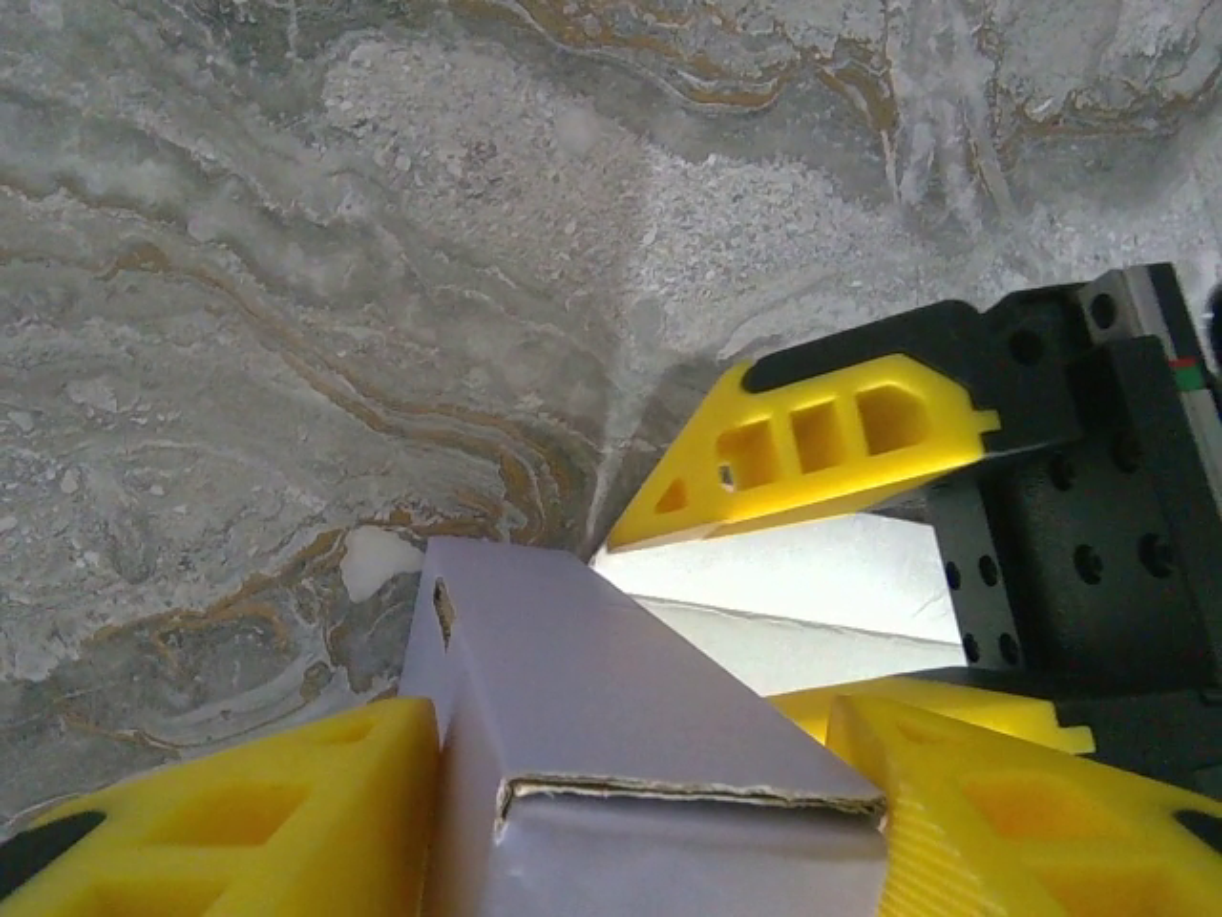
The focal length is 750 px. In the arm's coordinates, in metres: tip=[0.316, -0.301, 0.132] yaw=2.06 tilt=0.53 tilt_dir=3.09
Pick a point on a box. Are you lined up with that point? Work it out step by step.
Box: pixel (631, 688)
Spot straight below the gripper: (630, 741)
Error right in the image: about 0.000 m
Error up in the image: about 0.007 m
Image right, in the arm's axes = (cos(yaw), sin(yaw)) = (cos(2.06), sin(2.06)) = (-0.470, 0.883)
Image up, in the arm's axes = (-sin(yaw), cos(yaw)) = (-0.883, -0.470)
Move = error right * image right + error up * image up = 0.000 * (-0.470, 0.883) + 0.007 * (-0.883, -0.470) = (-0.006, -0.003) m
Target = tip + move = (0.316, -0.301) + (-0.006, -0.003) = (0.310, -0.304) m
Length of the move = sqrt((-0.006)^2 + (-0.003)^2) = 0.007 m
Lined up (within 0.02 m)? 0.007 < 0.02, so yes
